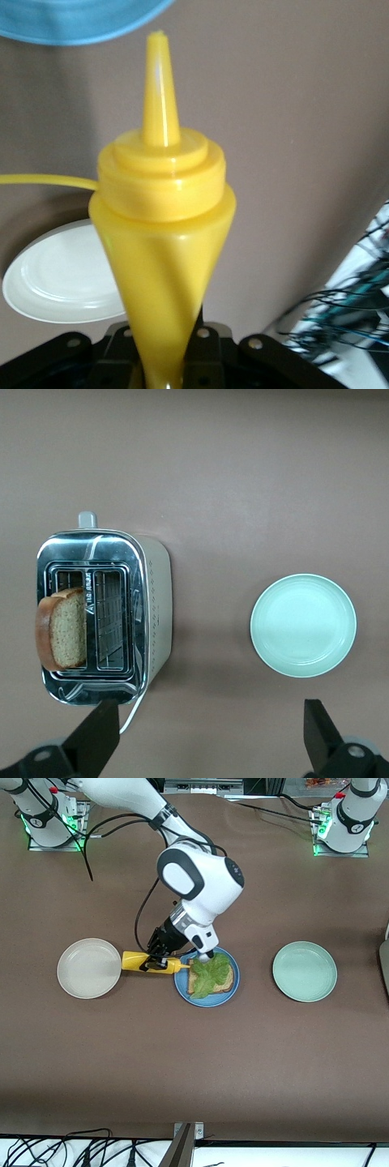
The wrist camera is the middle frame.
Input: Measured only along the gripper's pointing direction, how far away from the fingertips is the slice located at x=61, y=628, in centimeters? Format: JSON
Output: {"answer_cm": 23.7}
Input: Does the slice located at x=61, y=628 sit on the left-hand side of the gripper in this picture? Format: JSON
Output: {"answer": true}
